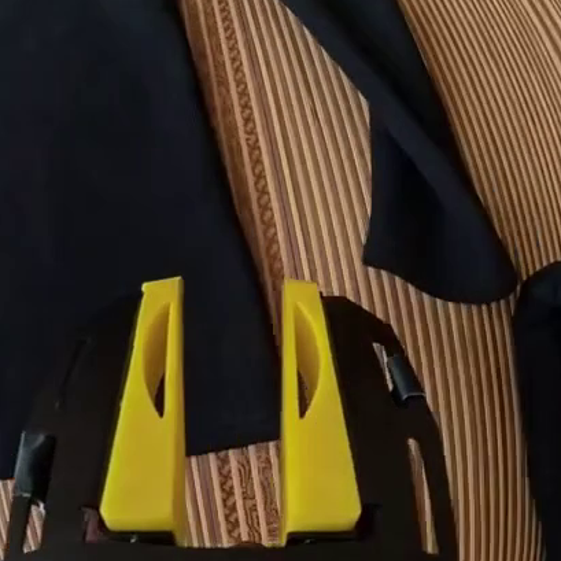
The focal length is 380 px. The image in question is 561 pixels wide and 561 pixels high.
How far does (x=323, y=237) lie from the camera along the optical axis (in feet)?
0.853

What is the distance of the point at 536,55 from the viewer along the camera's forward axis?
291mm

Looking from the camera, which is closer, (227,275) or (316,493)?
(316,493)

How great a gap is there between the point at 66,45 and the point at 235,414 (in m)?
0.324

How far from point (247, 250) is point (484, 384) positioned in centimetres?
18.9

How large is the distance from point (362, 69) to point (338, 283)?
0.148 m

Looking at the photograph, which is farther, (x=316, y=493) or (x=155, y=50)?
(x=155, y=50)

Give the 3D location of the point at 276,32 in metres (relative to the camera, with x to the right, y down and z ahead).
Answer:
(0.002, -0.204, 0.282)

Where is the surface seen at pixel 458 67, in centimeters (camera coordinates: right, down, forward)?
(15.2, -17.5, 27.9)

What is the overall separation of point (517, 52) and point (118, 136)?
0.358 meters

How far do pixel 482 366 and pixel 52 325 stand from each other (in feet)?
0.981

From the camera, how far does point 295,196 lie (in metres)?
0.264

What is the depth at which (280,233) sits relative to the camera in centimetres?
26.0

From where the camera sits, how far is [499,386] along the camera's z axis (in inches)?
9.66

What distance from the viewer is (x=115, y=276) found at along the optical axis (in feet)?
0.795

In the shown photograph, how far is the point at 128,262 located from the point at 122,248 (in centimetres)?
1.1

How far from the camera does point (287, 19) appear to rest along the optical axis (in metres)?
0.284

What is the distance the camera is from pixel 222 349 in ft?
0.786

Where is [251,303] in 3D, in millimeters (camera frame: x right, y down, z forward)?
(-18, 15, 246)

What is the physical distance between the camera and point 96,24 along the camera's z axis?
26.6 cm

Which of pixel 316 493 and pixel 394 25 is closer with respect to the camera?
pixel 316 493
